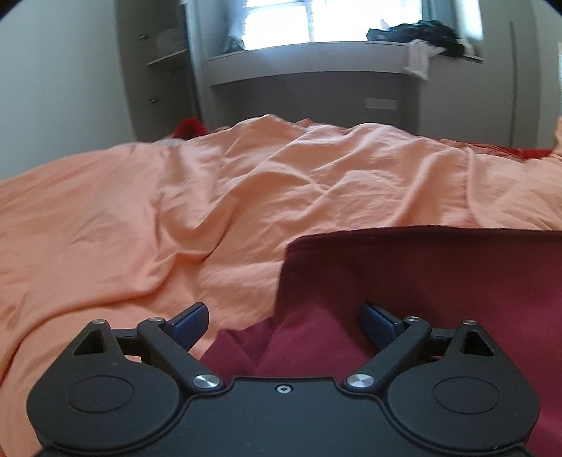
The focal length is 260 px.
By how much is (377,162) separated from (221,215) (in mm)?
258

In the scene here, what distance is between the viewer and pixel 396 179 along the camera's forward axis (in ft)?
1.149

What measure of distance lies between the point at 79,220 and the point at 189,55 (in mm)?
1413

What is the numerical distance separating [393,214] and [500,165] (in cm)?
36.9

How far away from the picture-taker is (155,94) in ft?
5.236

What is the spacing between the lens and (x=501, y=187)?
311mm

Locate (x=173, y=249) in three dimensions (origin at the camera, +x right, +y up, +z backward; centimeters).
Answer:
(-13.6, -0.4, -29.5)

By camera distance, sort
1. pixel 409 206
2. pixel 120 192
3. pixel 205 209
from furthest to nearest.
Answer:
1. pixel 120 192
2. pixel 205 209
3. pixel 409 206

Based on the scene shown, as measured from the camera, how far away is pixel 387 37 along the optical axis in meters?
1.190

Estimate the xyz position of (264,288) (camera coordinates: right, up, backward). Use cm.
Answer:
(-1.9, -3.6, -22.0)

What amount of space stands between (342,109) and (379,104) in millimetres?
304

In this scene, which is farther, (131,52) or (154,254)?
(131,52)

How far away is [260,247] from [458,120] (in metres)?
1.721

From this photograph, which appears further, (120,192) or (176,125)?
(176,125)

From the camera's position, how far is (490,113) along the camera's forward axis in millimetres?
1183

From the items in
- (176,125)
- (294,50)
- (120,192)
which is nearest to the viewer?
(120,192)

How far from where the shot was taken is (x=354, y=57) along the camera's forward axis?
1.254m

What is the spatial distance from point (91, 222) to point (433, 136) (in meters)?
1.791

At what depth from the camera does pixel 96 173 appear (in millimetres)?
497

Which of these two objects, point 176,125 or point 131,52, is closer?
point 131,52

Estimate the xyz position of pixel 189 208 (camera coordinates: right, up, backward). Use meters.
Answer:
(-0.143, 0.053, -0.363)

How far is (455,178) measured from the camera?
0.352 m

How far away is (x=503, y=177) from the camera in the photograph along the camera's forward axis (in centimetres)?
33.6
